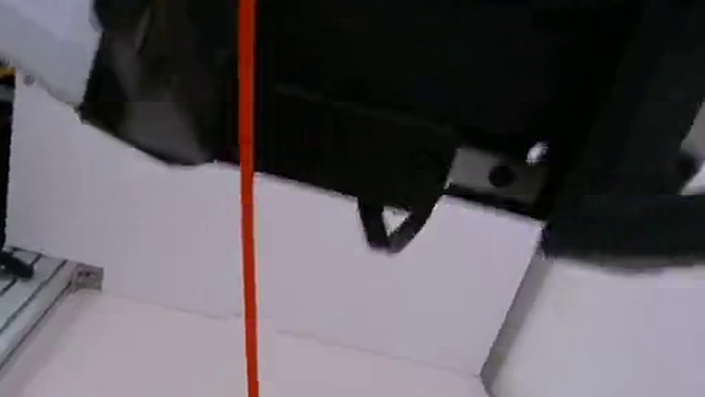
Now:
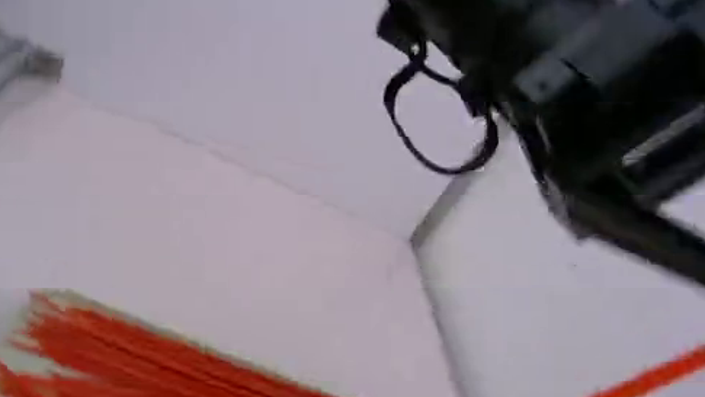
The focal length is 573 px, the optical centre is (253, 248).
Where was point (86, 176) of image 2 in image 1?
[134, 387]
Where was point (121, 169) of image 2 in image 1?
[168, 369]
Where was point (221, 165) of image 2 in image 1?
[268, 336]
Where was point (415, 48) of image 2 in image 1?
moved
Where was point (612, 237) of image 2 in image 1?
moved
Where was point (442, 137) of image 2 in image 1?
[486, 265]
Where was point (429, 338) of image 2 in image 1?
out of view
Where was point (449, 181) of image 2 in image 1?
[506, 306]
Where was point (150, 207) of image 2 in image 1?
out of view
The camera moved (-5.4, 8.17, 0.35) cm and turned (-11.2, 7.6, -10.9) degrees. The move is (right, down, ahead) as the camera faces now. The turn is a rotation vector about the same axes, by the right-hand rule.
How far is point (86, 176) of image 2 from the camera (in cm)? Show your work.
Match in image 1: (134, 387)
Lens distortion: small
Without the rotation = (134, 387) rotated by (11.2, -7.6, 10.9) degrees = (42, 244)
Shift in y = 244 - 176 = 68 px
Pixels from centre = 244 - 248 = -4 px
Depth = (focal length * move down - pixels from centre * move ahead) / shift = (573 * 8.17 - (-4) * 0.35) / 68 = (4681.41 - (-1.4)) / 68 = 4682.81 / 68 = 68.9 cm
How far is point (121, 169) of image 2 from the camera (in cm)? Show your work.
Match in image 1: (168, 369)
Lens distortion: small
Without the rotation = (168, 369) rotated by (11.2, -7.6, 10.9) degrees = (80, 232)
Shift in y = 232 - 169 = 63 px
Pixels from centre = 232 - 248 = -16 px
Depth = (focal length * move down - pixels from centre * move ahead) / shift = (573 * 8.17 - (-16) * 0.35) / 63 = (4681.41 - (-5.6)) / 63 = 4687.01 / 63 = 74.4 cm
